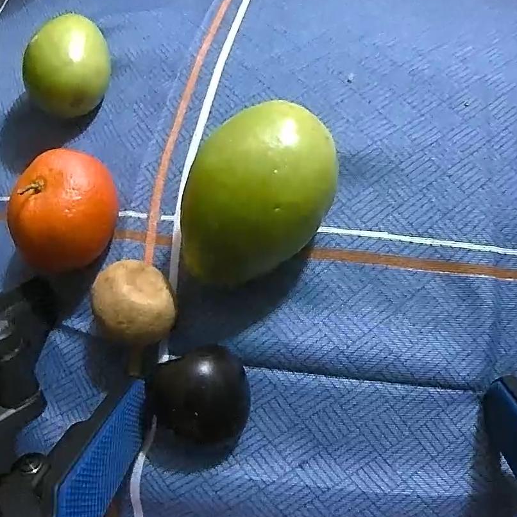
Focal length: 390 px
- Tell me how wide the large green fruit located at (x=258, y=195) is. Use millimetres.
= 36
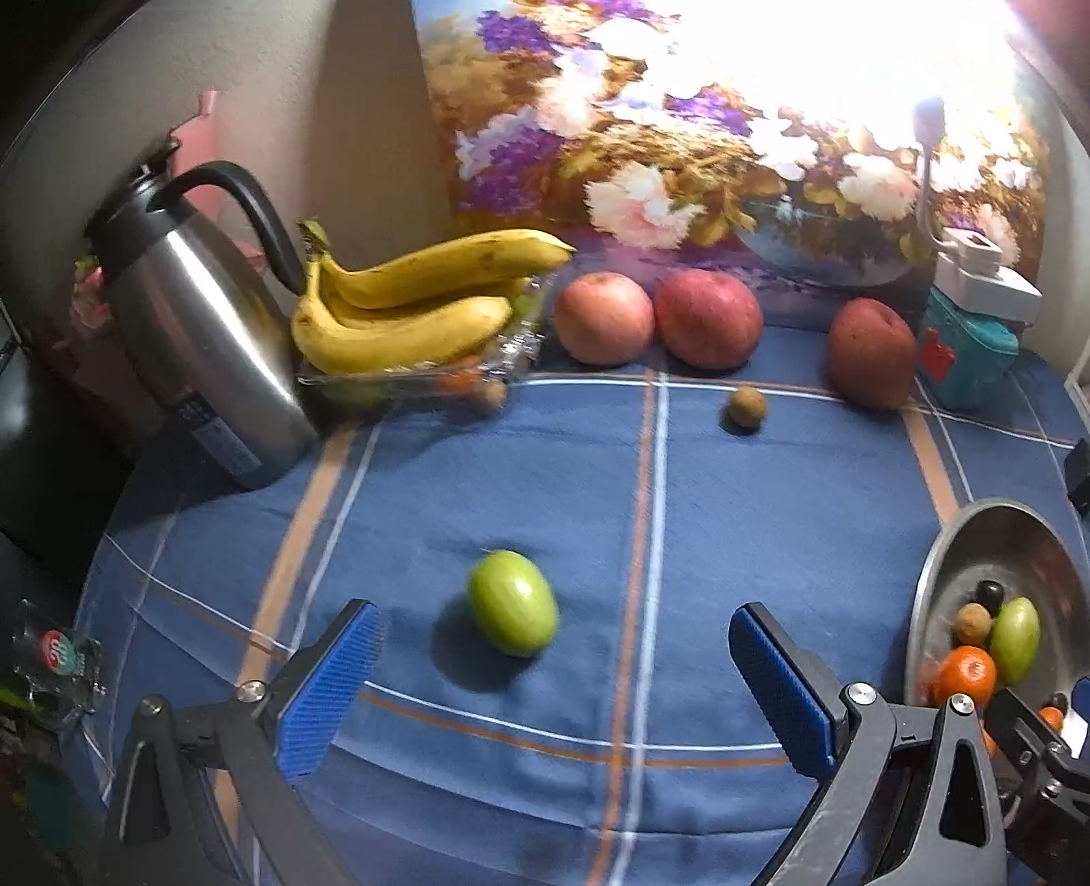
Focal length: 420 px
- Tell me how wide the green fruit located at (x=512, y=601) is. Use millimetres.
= 36
